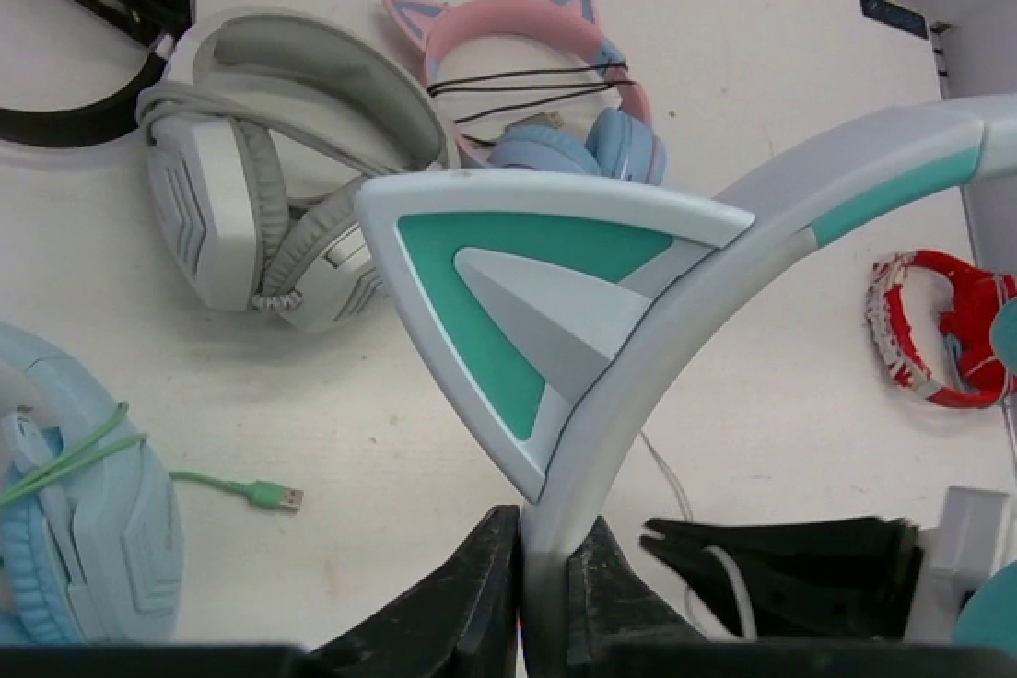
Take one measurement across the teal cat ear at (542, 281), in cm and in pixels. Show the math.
True span ≈ 3.8 cm
Edge pixels: (405, 175), (622, 343)
Apparent span = √((622 − 405)² + (343 − 175)²) = 274 px
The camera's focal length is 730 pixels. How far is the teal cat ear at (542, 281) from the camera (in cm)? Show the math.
Distance = focal length × true span ÷ apparent span = 730 × 3.8 ÷ 274 = 10.1 cm
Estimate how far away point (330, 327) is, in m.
0.426
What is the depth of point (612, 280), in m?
0.104
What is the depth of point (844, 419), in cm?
65.9
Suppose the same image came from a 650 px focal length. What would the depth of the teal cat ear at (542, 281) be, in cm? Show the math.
Distance = focal length × true span ÷ apparent span = 650 × 3.8 ÷ 274 = 9.0 cm
